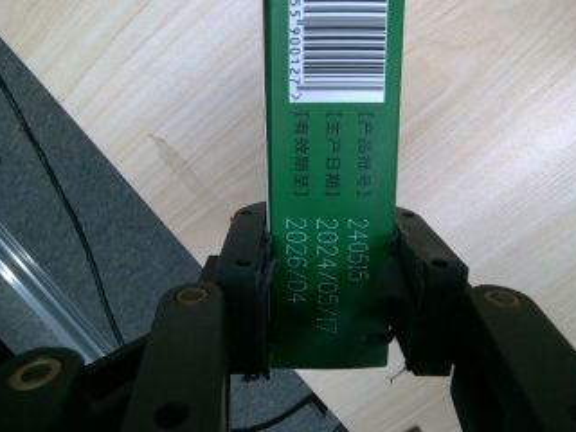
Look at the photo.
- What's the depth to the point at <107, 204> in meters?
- approx. 0.914 m
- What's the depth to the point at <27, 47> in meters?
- approx. 0.225 m
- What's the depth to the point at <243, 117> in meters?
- approx. 0.221 m
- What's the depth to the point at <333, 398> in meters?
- approx. 0.250 m
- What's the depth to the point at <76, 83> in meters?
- approx. 0.227 m
